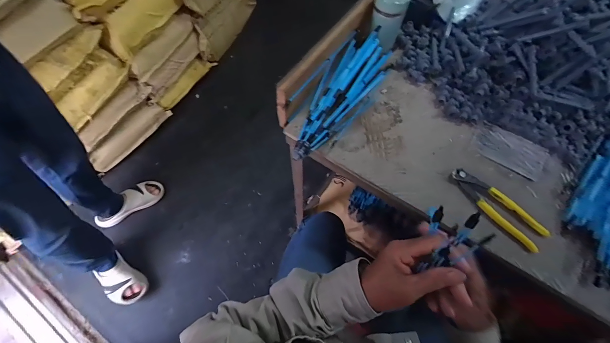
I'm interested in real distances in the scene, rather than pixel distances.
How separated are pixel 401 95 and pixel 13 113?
0.824 metres

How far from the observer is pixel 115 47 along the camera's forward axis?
1059 mm

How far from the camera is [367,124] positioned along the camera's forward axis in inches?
20.80

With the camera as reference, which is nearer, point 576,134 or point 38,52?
point 576,134

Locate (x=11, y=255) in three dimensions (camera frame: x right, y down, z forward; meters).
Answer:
(-1.174, 0.335, 1.090)

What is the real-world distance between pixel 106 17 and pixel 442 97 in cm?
117.5

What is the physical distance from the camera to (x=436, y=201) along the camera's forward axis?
1.546 ft

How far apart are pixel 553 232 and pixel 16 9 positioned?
1.409 meters

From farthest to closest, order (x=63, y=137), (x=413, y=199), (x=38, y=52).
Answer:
(x=38, y=52)
(x=63, y=137)
(x=413, y=199)

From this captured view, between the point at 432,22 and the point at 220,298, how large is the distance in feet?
3.726

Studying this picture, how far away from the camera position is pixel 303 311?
313 mm

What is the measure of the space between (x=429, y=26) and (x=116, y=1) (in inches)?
42.85

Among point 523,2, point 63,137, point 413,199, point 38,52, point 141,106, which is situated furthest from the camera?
point 141,106

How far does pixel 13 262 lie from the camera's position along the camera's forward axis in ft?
3.571

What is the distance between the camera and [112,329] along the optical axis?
1018 mm

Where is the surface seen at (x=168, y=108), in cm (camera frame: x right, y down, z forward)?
(-68.7, -31.7, 136.4)

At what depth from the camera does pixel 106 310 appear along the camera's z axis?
1.039 m

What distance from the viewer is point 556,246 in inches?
16.95

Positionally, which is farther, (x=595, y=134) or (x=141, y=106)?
(x=141, y=106)

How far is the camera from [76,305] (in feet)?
3.372

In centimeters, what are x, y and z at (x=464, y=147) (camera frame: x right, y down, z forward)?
(29.8, -4.4, 51.0)

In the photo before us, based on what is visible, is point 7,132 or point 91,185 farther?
point 91,185

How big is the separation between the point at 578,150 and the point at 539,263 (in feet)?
0.765
